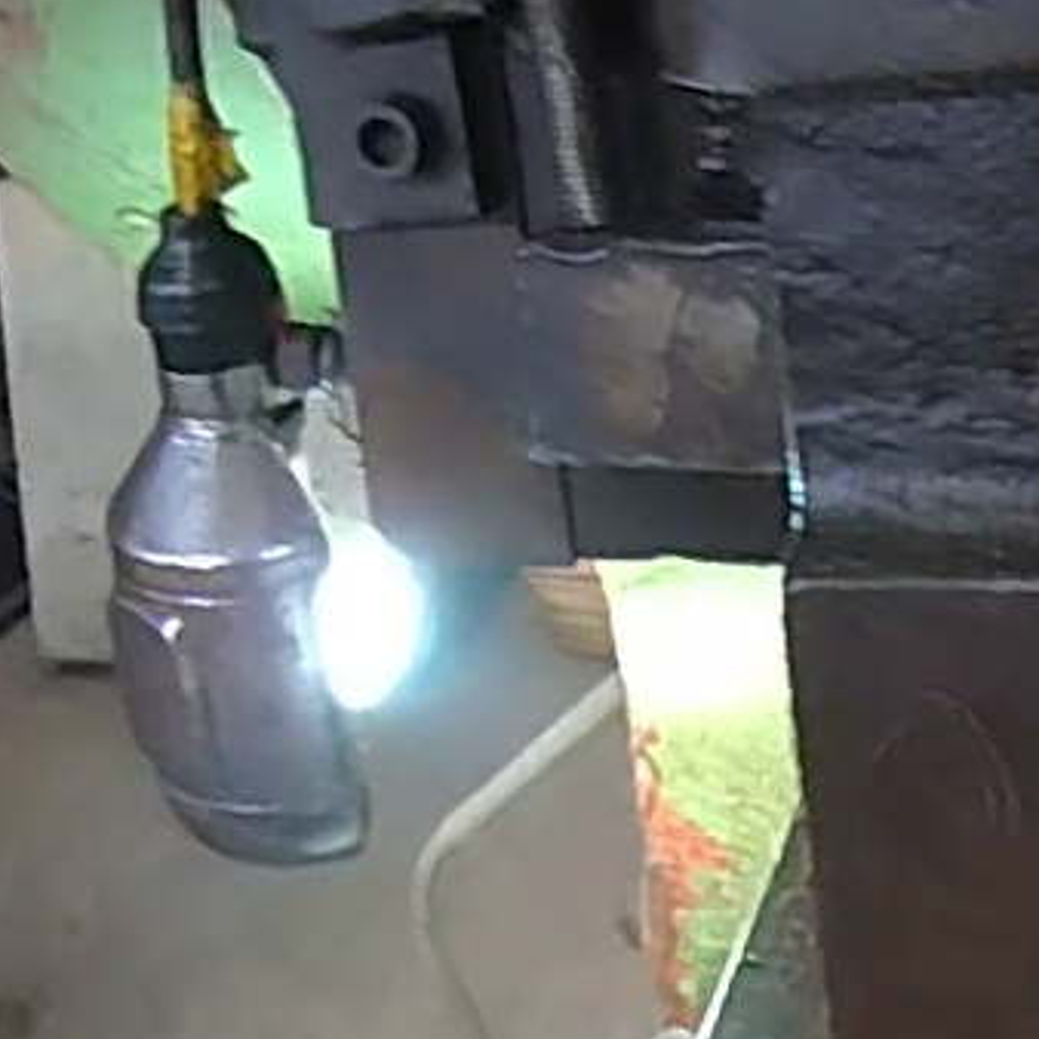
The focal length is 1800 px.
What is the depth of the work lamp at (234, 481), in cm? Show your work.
Endpoints: (175, 86), (288, 865)
Physical size ≈ 22.1 cm
Apparent size = √((288 - 175)² + (865 - 86)²) = 787 px
Distance = focal length × physical size / apparent size = 1800 × 22.1 / 787 = 50.5 cm
